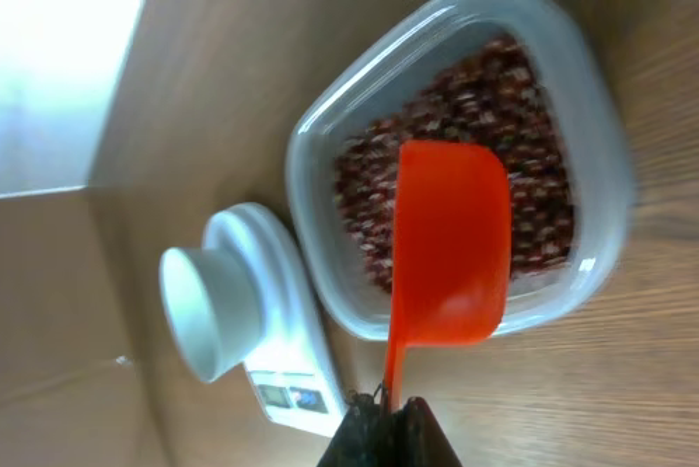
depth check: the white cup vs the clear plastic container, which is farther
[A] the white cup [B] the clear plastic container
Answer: A
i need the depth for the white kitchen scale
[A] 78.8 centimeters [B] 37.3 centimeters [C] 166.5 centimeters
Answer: B
